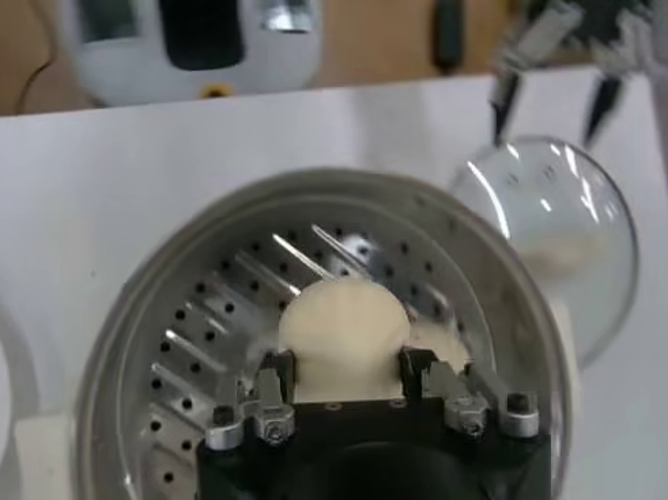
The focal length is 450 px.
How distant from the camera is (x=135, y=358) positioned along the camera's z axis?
0.29 metres

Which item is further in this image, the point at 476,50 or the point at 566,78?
the point at 476,50

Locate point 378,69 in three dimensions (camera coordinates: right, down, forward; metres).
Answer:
(0.130, -0.523, 1.314)

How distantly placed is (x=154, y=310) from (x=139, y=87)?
30.34 inches

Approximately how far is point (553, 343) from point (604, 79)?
228 millimetres

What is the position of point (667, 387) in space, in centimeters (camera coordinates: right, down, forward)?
(43.1, 17.9, 57.8)

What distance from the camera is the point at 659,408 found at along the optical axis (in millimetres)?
574

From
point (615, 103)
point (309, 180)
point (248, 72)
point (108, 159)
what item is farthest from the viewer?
point (248, 72)

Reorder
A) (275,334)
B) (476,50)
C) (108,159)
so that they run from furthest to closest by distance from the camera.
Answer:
(476,50) → (108,159) → (275,334)

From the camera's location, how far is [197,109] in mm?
455

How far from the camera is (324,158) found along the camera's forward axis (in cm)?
48.9

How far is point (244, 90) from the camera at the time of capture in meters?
0.98

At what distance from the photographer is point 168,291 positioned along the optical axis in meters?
0.29

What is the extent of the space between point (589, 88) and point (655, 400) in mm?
409

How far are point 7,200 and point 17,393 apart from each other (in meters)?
0.18

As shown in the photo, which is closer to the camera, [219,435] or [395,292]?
[219,435]

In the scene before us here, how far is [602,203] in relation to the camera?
0.56 meters

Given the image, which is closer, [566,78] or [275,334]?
[275,334]

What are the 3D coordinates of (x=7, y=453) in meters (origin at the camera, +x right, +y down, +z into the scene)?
(-0.298, 0.186, 0.396)

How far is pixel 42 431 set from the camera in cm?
24.3

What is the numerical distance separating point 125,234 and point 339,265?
0.757 ft

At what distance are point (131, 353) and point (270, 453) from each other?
0.18 metres

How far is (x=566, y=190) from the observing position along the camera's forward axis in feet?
1.80
